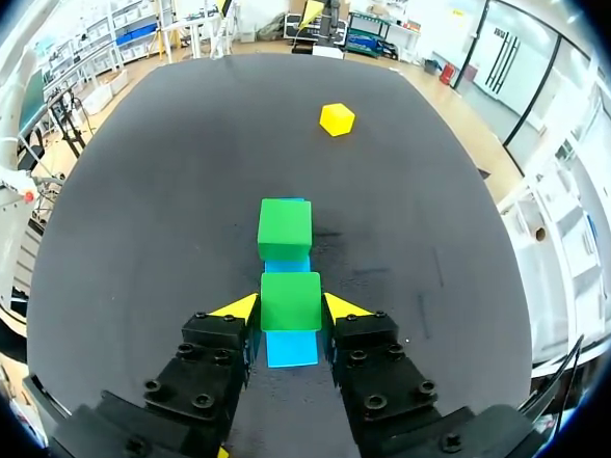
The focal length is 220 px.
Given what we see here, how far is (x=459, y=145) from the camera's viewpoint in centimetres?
31.3

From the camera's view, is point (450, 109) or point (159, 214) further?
point (450, 109)

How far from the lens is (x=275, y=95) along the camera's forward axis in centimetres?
29.9

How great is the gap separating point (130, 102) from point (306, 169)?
0.391 m

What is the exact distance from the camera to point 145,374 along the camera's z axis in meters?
0.110

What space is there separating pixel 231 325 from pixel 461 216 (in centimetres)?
27.9

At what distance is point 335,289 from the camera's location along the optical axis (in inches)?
6.70

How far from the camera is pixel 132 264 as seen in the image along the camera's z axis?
15.2cm

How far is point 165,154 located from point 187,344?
0.779 ft

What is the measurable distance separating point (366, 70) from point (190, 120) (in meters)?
0.426

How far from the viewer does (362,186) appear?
225 millimetres

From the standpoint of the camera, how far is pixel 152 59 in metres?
2.273

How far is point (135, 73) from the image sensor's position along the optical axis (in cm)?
199.9

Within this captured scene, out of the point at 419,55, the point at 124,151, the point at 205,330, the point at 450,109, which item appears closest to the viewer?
the point at 205,330

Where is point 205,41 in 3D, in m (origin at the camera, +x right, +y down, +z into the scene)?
(-1.698, -3.202, 2.411)

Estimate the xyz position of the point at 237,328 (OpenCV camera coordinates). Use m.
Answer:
(-0.025, 0.037, 0.072)

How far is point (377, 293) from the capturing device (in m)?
0.172

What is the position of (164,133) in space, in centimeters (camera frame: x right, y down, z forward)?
(-19.1, -12.8, 23.3)

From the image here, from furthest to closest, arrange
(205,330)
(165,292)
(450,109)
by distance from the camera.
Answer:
(450,109) → (165,292) → (205,330)

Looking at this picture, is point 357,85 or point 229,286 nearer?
point 229,286

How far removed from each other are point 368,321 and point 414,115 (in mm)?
392

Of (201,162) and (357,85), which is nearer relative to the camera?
(201,162)

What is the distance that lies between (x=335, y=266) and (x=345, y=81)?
0.371m
